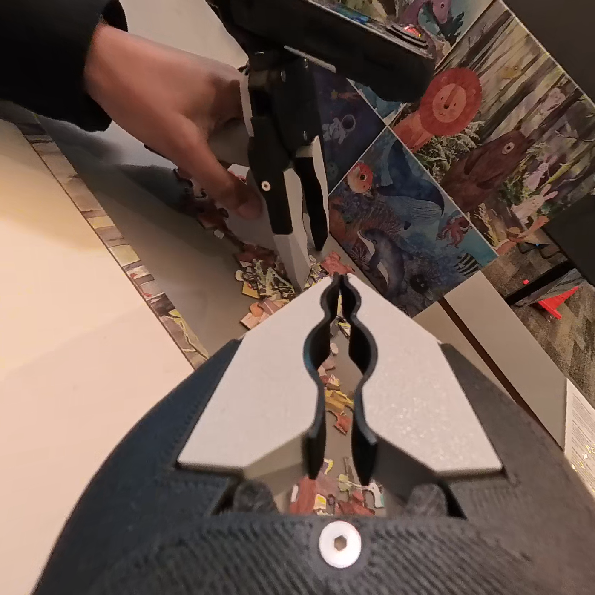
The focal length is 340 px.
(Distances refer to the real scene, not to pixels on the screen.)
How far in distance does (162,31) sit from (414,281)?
38.4 cm

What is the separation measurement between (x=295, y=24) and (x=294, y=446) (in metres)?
0.204

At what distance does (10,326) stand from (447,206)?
303 mm

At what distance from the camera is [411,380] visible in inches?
3.10

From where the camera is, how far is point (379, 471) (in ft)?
0.230

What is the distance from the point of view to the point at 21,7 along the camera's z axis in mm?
197

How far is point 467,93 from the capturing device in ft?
0.845

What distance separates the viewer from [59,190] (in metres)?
0.238

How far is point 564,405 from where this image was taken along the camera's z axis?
421 mm

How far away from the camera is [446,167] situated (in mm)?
280

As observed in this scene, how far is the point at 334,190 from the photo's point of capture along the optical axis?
345mm

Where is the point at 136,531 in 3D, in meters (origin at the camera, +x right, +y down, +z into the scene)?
(-0.025, 0.038, 0.058)

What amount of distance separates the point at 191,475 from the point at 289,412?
0.022 meters

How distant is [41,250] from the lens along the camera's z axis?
8.35 inches

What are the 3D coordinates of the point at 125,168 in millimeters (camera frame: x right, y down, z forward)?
(-122, -94, 274)

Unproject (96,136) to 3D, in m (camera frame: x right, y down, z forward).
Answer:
(-0.142, -0.116, 0.277)

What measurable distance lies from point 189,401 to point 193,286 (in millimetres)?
174

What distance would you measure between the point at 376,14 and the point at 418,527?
354 millimetres
